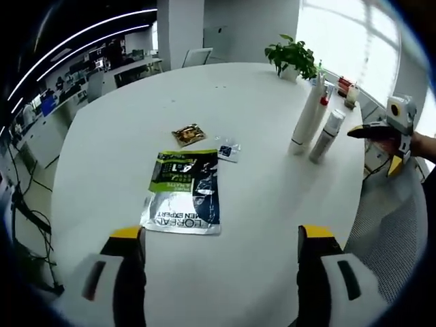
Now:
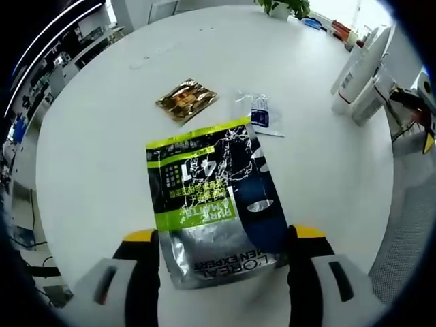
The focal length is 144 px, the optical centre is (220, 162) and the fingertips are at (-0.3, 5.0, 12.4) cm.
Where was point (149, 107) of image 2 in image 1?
[166, 134]
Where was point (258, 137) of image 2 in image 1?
[218, 160]
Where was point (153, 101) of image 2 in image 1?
[170, 131]
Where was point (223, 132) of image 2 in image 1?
[200, 154]
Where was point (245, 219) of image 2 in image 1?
[195, 196]
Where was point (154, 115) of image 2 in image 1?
[169, 138]
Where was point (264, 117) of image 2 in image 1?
[228, 150]
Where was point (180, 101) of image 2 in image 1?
[185, 135]
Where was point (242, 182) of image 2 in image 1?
[200, 178]
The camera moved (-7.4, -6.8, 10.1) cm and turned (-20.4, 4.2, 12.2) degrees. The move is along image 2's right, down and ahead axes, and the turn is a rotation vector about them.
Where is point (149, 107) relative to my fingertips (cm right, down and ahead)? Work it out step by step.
Match in image 1: (166, 134)
Lens distortion: too large to triangulate
Estimated depth ≈ 17.2 cm
Right of the camera ≈ -9.9 cm
Down from the camera ≈ -7.6 cm
From the fingertips = (right, down, depth) - fingertips = (-9.9, -7.6, 17.2) - (-0.3, 5.0, 12.4) = (-9.6, -12.6, 4.8) cm
Would closing now pinch that exact spot? no
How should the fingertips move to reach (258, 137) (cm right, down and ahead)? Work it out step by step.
Match in image 1: (218, 160)
Lens distortion: small
Without the rotation = (218, 160) rotated by (20.4, -4.2, -12.2) degrees = (201, 108)
Parallax in x = 201 - 258 = -57 px
Pixels from centre = 201 - 220 = -19 px
Depth = (focal length × move right - pixels from centre × move ahead) / parallax = (144 × (-7.4) - (-19) × 10.1) / (-57) = (-1065.6 - (-191.9)) / (-57) = -873.7 / (-57) = 15.3 cm
Right of the camera = (x - centre x) × depth / focal length = (258 - 220) × 15.3 / 144 = 4.0 cm
Down from the camera = (y - centre y) × depth / focal length = (137 - 162) × 15.3 / 144 = -2.7 cm
From the fingertips = (right, down, depth) - fingertips = (4.0, -2.7, 15.3) - (-0.3, 5.0, 12.4) = (4.3, -7.7, 2.9) cm
Would closing now pinch that exact spot? no
